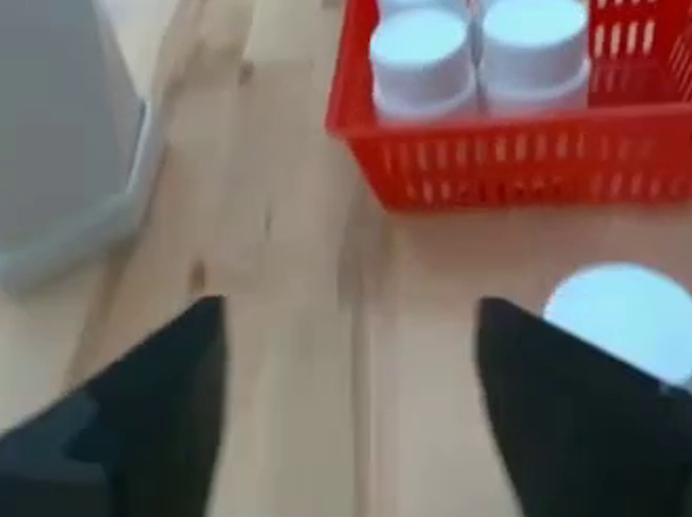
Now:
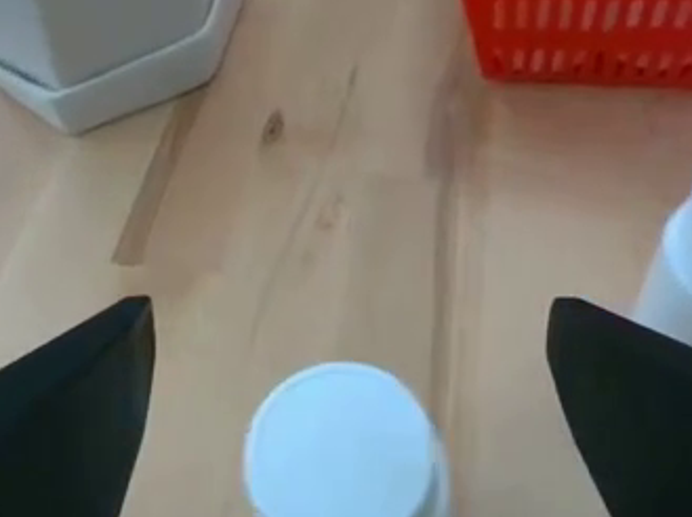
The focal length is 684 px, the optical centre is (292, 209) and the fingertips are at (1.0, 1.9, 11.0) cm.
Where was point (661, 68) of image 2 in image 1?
[536, 189]
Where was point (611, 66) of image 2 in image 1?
[493, 191]
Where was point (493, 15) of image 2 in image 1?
[381, 162]
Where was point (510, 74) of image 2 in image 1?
[407, 206]
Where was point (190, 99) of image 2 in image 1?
[118, 254]
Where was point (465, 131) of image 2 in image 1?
[373, 262]
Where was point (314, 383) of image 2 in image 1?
out of view
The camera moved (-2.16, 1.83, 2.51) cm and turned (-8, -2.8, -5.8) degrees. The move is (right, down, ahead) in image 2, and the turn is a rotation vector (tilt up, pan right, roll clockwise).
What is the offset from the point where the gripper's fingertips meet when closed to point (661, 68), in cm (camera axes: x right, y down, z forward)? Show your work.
Match in image 1: (536, 189)
Lens distortion: small
With the camera's turn undone = (536, 189) rotated by (8, 2.8, 5.8) degrees = (583, 119)
Parallax in x = 583 − 661 = -78 px
Pixels from centre = 583 − 292 = 291 px
Depth = (focal length × move right − pixels from centre × move ahead) ÷ parallax = (684 × (-2.16) − 291 × 2.51) ÷ (-78) = (-1477.44 − 730.41) ÷ (-78) = -2207.85 ÷ (-78) = 28.3 cm
Right of the camera = (x − centre x) × depth ÷ focal length = (661 − 292) × 28.3 ÷ 684 = 15.3 cm
Down from the camera = (y − centre y) × depth ÷ focal length = (68 − 209) × 28.3 ÷ 684 = -5.8 cm
Offset = (right, down, depth) − fingertips = (15.3, -5.8, 28.3) − (1.0, 1.9, 11.0) = (14.3, -7.7, 17.3) cm
Between the fingers? no
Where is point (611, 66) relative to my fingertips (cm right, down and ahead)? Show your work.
Match in image 1: (493, 191)
Lens distortion: small
With the camera's turn undone = (493, 191) rotated by (8, 2.8, 5.8) degrees = (538, 116)
Parallax in x = 538 − 611 = -73 px
Pixels from centre = 538 − 292 = 246 px
Depth = (focal length × move right − pixels from centre × move ahead) ÷ parallax = (684 × (-2.16) − 246 × 2.51) ÷ (-73) = (-1477.44 − 617.46) ÷ (-73) = -2094.9 ÷ (-73) = 28.7 cm
Right of the camera = (x − centre x) × depth ÷ focal length = (611 − 292) × 28.7 ÷ 684 = 13.4 cm
Down from the camera = (y − centre y) × depth ÷ focal length = (66 − 209) × 28.7 ÷ 684 = -6.0 cm
Offset = (right, down, depth) − fingertips = (13.4, -6.0, 28.7) − (1.0, 1.9, 11.0) = (12.4, -7.9, 17.7) cm
Between the fingers? no
